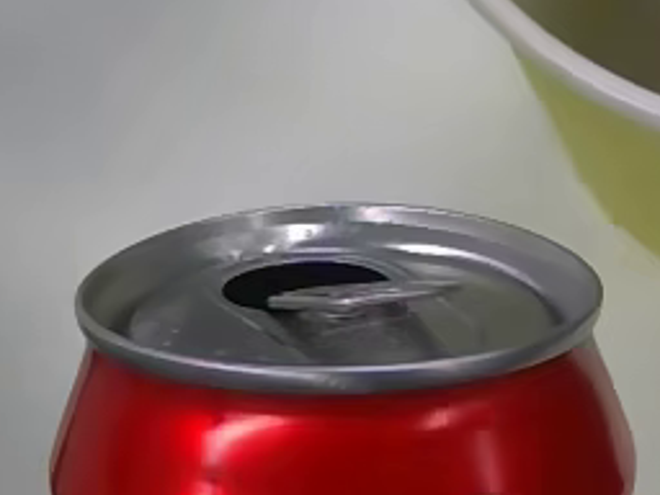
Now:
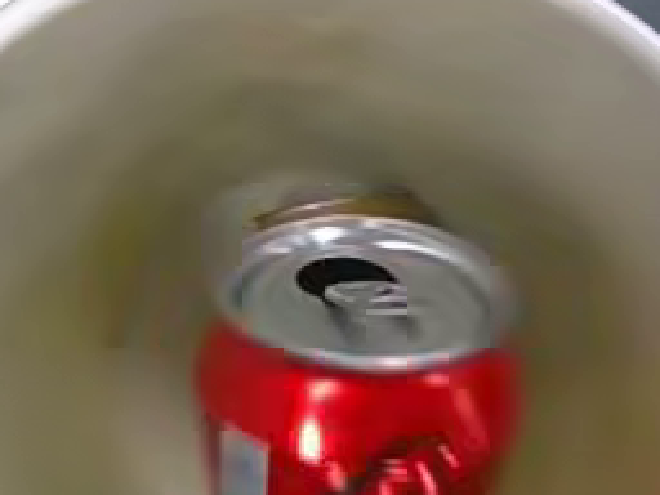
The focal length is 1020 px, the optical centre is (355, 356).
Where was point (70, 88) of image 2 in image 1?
out of view
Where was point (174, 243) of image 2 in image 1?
out of view
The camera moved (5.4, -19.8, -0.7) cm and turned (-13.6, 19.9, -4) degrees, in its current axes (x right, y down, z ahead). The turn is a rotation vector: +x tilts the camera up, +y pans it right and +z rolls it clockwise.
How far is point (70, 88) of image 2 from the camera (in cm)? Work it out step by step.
Match in image 1: out of view, so can't triangulate
Depth ≈ 21.4 cm
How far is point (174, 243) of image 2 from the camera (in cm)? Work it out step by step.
Match in image 1: out of view, so can't triangulate
Depth ≈ 38.4 cm
